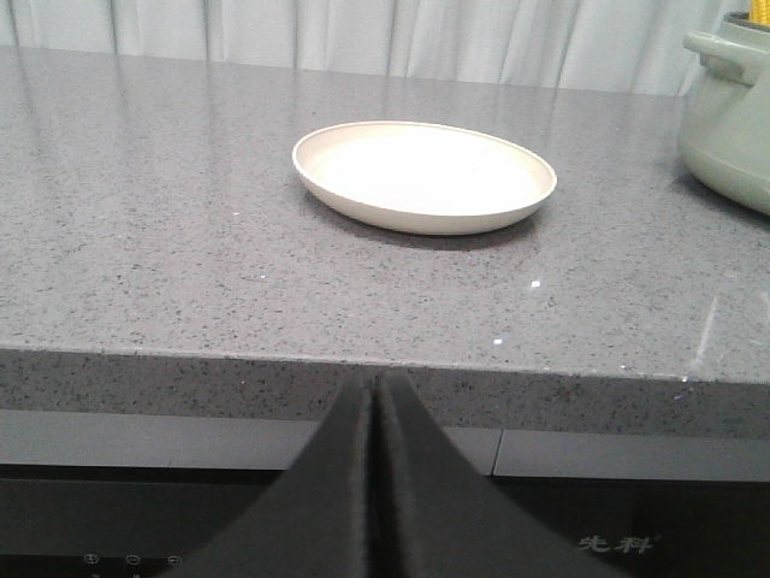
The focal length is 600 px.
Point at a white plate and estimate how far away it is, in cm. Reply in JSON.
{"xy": [413, 177], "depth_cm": 48.1}
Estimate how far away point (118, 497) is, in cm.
32.7
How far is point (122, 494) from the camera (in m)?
0.326
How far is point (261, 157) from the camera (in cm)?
51.0
